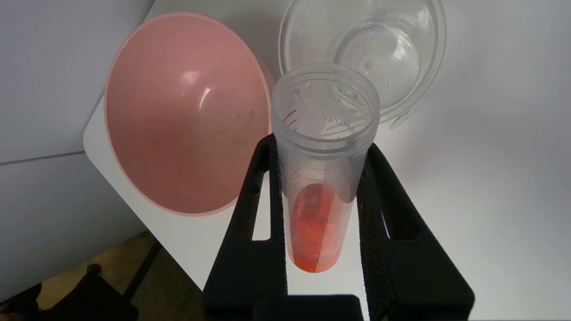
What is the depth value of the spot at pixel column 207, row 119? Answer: Approximately 29.9 centimeters.
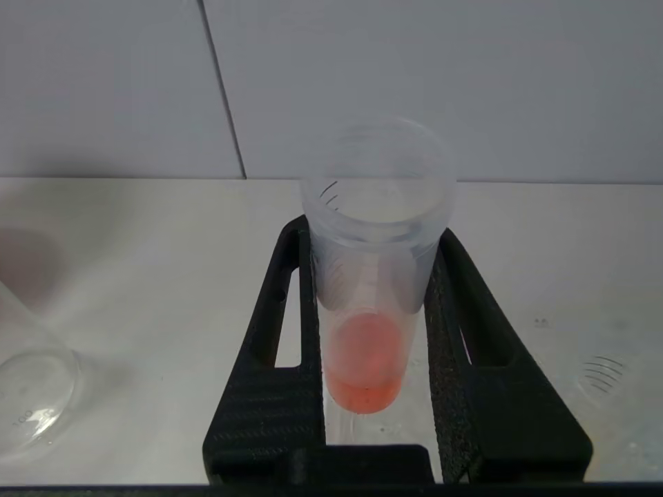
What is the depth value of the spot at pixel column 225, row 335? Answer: Approximately 30.3 centimeters.
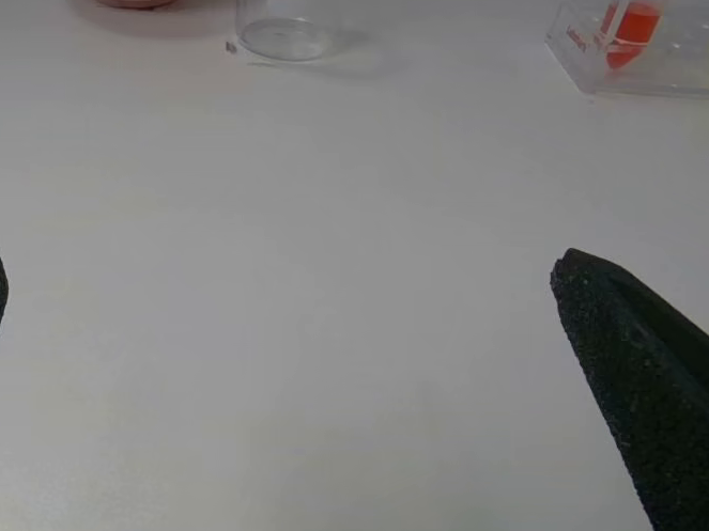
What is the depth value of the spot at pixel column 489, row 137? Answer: Approximately 43.3 centimeters.
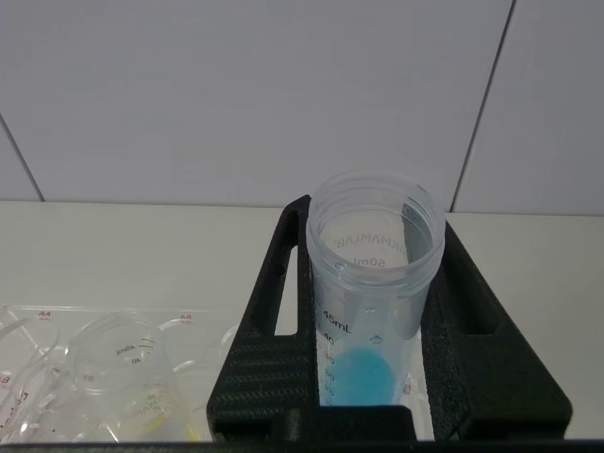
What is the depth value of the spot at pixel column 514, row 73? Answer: Approximately 30.5 centimeters.
